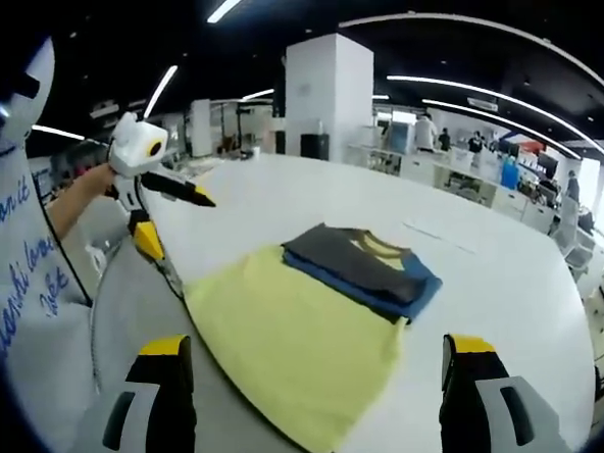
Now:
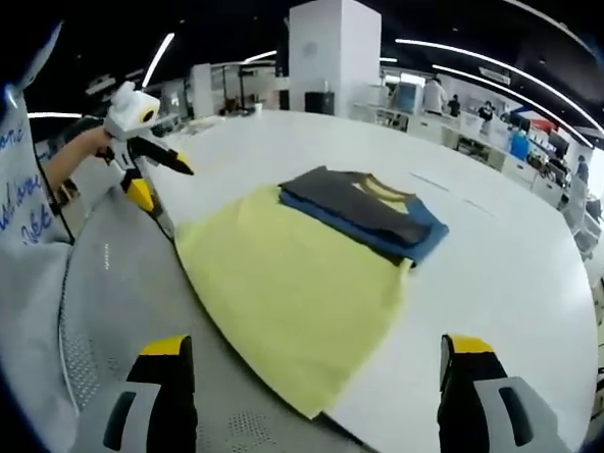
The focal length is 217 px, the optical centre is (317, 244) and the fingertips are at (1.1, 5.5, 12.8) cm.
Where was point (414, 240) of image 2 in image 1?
[410, 298]
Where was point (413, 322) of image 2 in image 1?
[411, 373]
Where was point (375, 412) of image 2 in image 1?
[379, 451]
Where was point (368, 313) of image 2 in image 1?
[368, 368]
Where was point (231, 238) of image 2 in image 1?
[239, 298]
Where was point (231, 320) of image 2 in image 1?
[243, 374]
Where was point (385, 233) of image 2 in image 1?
[382, 293]
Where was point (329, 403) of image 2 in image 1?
[338, 445]
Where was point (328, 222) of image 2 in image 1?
[329, 284]
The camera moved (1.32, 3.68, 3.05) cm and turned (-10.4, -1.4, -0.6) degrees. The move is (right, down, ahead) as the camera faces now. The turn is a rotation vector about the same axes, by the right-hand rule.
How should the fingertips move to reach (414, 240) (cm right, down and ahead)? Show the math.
In image 1: (410, 298)
Lens distortion: too large to triangulate
Estimated depth ≈ 31.2 cm
Right of the camera ≈ 15.2 cm
Down from the camera ≈ -0.7 cm
From the fingertips = (right, down, depth) - fingertips = (15.2, -0.7, 31.2) - (1.1, 5.5, 12.8) = (14.1, -6.2, 18.4) cm
Between the fingers? no
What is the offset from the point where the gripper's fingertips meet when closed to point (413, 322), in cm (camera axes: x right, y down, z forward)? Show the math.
In image 1: (411, 373)
Lens distortion: too large to triangulate
Estimated depth ≈ 22.7 cm
Right of the camera ≈ 11.5 cm
Down from the camera ≈ 9.3 cm
From the fingertips = (right, down, depth) - fingertips = (11.5, 9.3, 22.7) - (1.1, 5.5, 12.8) = (10.4, 3.8, 9.9) cm
Between the fingers? no
